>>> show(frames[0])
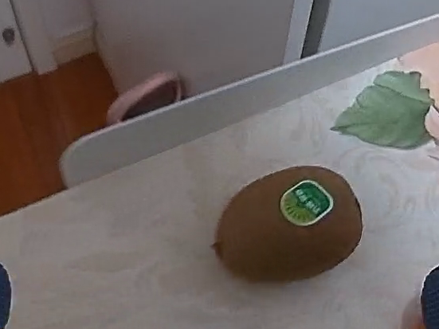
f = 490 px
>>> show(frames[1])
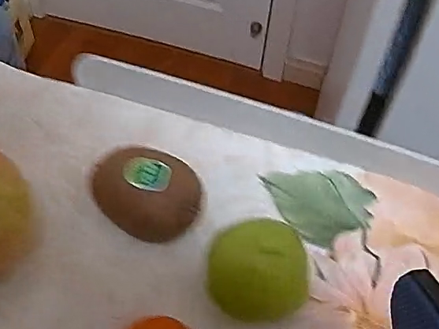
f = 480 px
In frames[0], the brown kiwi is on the right.
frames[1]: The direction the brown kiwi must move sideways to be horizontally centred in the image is right.
